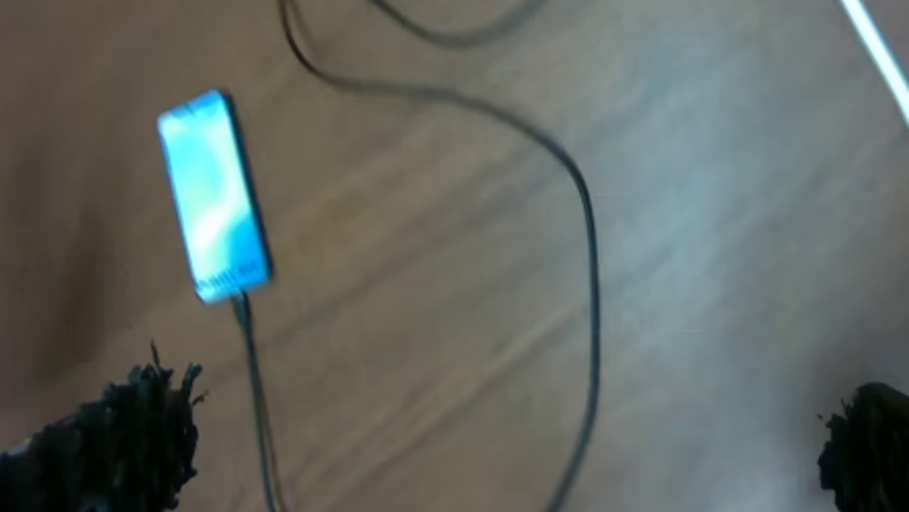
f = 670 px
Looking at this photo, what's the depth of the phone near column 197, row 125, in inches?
The depth is 21.1 in.

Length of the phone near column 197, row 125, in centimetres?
Maybe 16.1 cm.

